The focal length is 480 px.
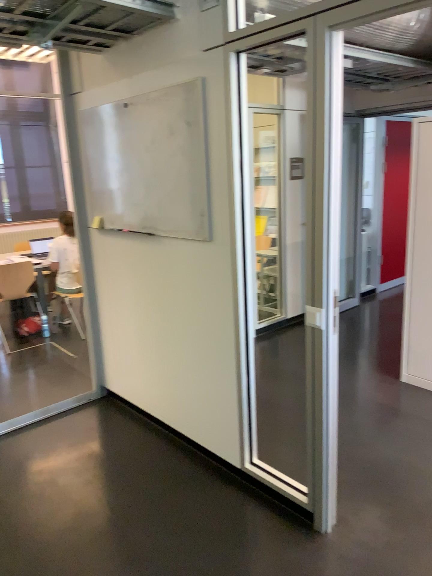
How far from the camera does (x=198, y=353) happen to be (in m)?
2.61

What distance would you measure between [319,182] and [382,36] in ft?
8.37

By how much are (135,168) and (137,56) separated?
0.59 m

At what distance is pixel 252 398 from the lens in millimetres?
2494

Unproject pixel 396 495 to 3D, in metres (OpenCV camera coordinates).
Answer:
(0.90, 1.06, 2.38)

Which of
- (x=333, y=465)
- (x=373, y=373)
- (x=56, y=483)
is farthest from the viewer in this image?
(x=373, y=373)

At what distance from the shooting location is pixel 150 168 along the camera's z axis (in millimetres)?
2607

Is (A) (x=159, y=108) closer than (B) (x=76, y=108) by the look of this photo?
Yes

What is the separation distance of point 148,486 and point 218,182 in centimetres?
162

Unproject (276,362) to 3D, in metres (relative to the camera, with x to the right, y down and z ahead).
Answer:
(0.51, 0.67, 3.96)

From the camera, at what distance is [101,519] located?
2301 mm

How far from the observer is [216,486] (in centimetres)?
253

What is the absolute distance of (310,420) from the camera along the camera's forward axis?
208 cm

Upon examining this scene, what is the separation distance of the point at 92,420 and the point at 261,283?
2.24m

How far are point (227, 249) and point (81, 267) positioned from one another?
4.93 ft

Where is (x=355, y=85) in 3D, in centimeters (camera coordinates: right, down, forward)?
(126, -176, 429)

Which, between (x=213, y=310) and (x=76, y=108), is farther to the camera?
(x=76, y=108)

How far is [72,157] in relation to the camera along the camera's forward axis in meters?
3.20

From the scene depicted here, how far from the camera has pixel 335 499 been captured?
2.32 m

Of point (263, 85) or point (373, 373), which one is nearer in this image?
point (373, 373)

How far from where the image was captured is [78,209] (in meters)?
3.29

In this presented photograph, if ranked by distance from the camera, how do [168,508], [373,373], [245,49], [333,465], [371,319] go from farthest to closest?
1. [371,319]
2. [373,373]
3. [168,508]
4. [333,465]
5. [245,49]

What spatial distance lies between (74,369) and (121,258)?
147 centimetres
